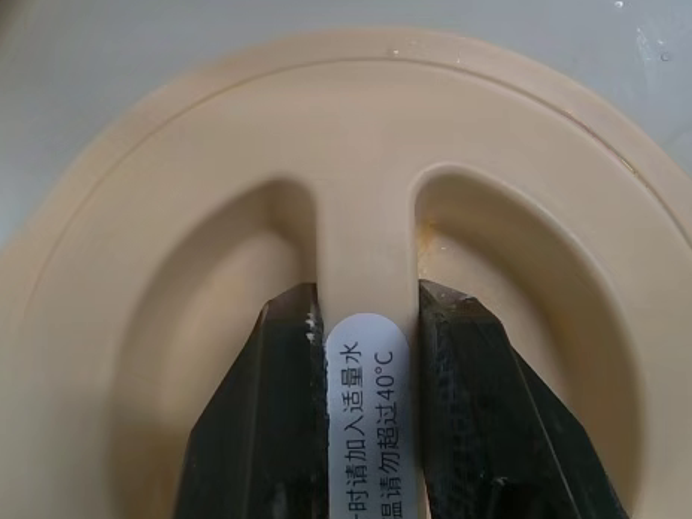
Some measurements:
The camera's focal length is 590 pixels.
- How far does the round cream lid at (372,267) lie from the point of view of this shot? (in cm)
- Around 9.3 centimeters.
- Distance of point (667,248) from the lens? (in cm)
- Looks like 10.2 centimeters.
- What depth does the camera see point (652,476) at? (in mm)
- Looks like 93 millimeters.
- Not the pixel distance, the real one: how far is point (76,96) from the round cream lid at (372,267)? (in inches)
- The distance is about 3.0 inches.
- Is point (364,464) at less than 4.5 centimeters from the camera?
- nope
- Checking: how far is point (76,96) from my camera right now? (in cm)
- Roughly 12.1 centimeters from the viewpoint.
